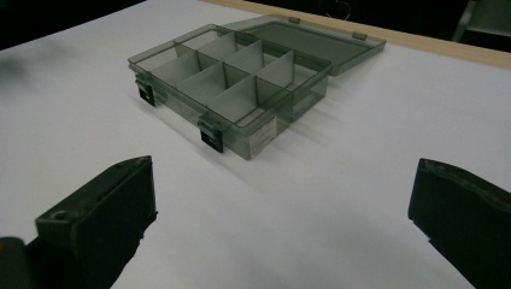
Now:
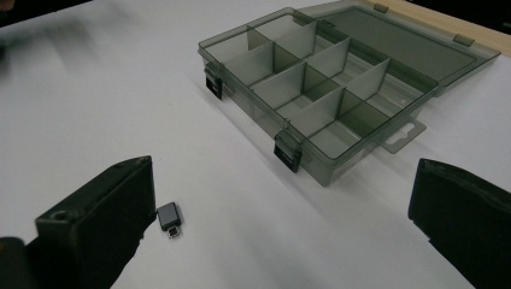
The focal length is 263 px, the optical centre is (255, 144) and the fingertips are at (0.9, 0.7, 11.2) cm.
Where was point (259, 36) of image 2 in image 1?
[185, 49]
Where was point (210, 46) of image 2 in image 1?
[141, 61]
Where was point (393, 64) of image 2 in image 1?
[297, 55]
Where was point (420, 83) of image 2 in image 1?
[318, 66]
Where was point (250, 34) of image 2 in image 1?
[177, 48]
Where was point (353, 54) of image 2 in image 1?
[269, 54]
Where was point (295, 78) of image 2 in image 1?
[218, 77]
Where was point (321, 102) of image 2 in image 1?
[235, 89]
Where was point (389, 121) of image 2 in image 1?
[291, 94]
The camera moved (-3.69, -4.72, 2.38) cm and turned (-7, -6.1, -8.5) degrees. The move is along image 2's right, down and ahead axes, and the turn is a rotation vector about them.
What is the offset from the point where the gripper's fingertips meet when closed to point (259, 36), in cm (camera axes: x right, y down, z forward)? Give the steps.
Match in image 1: (185, 49)
Lens distortion: small
Without the rotation = (185, 49) rotated by (7, 6.1, 8.5) degrees = (229, 5)
Shift in y = 5 - 36 = -31 px
Pixels from centre = 5 - 144 = -139 px
Depth = (focal length * move down - pixels from centre * move ahead) / shift = (263 * (-4.72) - (-139) * 2.38) / (-31) = (-1241.36 - (-330.82)) / (-31) = -910.54 / (-31) = 29.4 cm
Right of the camera = (x - centre x) * depth / focal length = (259 - 255) * 29.4 / 263 = 0.4 cm
Down from the camera = (y - centre y) * depth / focal length = (36 - 144) * 29.4 / 263 = -12.1 cm
Offset = (right, down, depth) - fingertips = (0.4, -12.1, 29.4) - (0.9, 0.7, 11.2) = (-0.5, -12.8, 18.2) cm
If I closed now, would that point be between the fingertips? no
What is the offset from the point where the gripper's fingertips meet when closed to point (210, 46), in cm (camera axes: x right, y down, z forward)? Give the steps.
Match in image 1: (141, 61)
Lens distortion: small
Without the rotation = (141, 61) rotated by (7, 6.1, 8.5) degrees = (184, 14)
Shift in y = 14 - 46 = -32 px
Pixels from centre = 14 - 144 = -130 px
Depth = (focal length * move down - pixels from centre * move ahead) / shift = (263 * (-4.72) - (-130) * 2.38) / (-32) = (-1241.36 - (-309.4)) / (-32) = -931.96 / (-32) = 29.1 cm
Right of the camera = (x - centre x) * depth / focal length = (210 - 255) * 29.1 / 263 = -5.0 cm
Down from the camera = (y - centre y) * depth / focal length = (46 - 144) * 29.1 / 263 = -10.8 cm
Offset = (right, down, depth) - fingertips = (-5.0, -10.8, 29.1) - (0.9, 0.7, 11.2) = (-5.9, -11.5, 17.9) cm
If I closed now, would that point be between the fingertips? no
